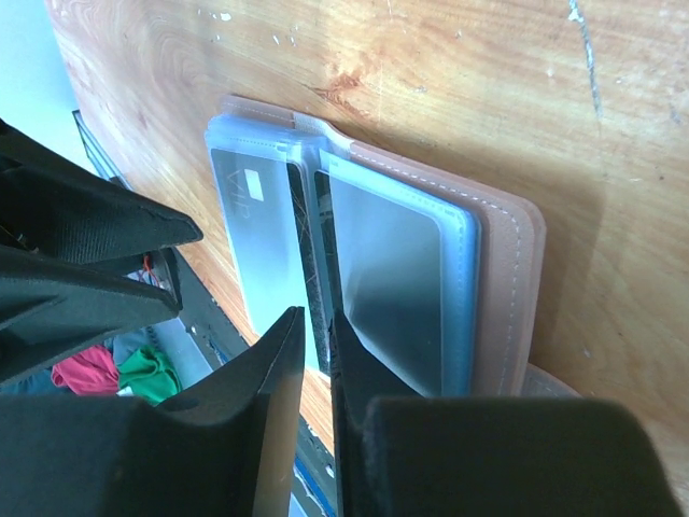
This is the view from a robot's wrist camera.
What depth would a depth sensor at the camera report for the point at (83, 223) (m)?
0.182
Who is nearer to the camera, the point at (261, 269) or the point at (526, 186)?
point at (526, 186)
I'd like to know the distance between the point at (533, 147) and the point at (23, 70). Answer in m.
0.719
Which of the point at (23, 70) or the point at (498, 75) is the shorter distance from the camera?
point at (498, 75)
